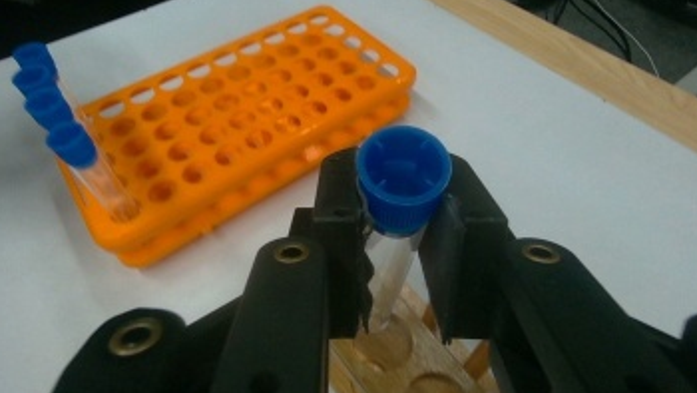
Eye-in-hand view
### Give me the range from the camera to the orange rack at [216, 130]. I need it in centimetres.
29.3 centimetres.

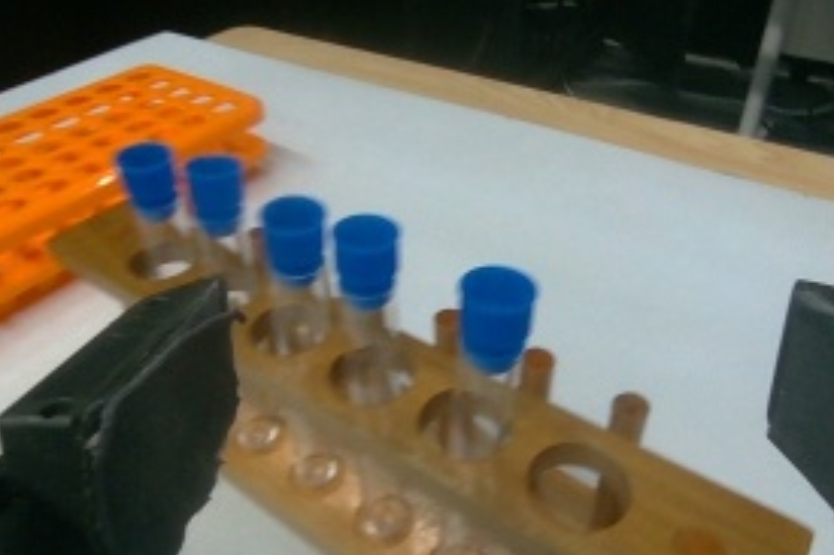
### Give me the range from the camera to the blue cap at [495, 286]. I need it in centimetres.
13.7 centimetres.

